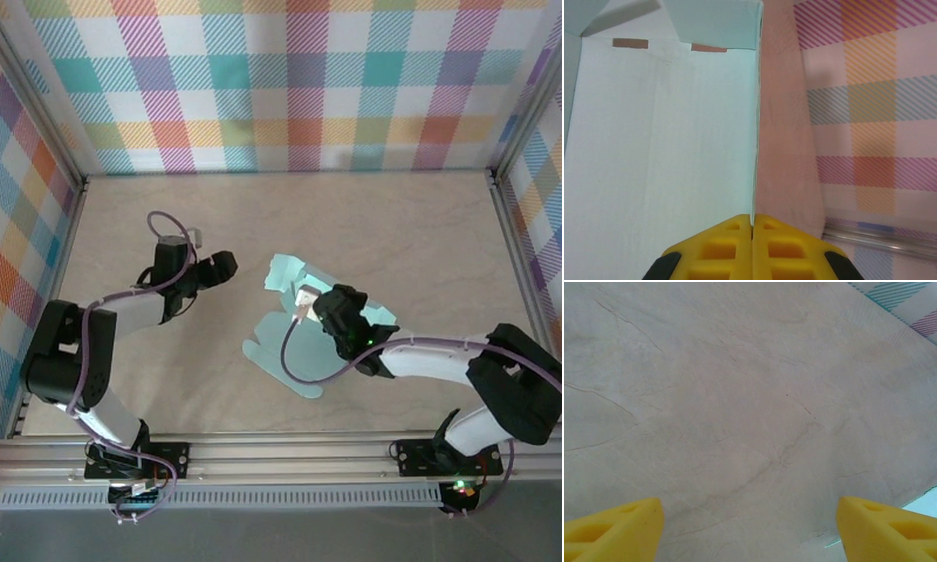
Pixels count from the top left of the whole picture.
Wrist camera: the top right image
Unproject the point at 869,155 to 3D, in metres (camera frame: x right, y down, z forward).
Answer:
(0.284, 0.034, 0.533)

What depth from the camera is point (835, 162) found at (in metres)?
0.58

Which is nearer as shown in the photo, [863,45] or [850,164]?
[863,45]

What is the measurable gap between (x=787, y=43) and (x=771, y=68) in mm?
92

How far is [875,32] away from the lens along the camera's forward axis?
417mm

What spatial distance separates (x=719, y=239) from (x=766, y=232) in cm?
1.5

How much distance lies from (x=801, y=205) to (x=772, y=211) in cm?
13.9

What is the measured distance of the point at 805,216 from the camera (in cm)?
49.0

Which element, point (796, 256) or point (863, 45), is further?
point (863, 45)

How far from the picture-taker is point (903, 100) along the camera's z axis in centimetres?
44.9

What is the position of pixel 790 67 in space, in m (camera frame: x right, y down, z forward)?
(0.076, -0.131, 0.411)

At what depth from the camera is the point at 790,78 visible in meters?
0.41

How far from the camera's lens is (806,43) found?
0.48m

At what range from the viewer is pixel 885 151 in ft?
1.68

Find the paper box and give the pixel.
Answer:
(664, 145)

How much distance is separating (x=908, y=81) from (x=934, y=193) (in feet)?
0.88

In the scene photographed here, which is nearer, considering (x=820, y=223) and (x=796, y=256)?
(x=796, y=256)

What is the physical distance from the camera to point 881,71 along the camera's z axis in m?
0.44
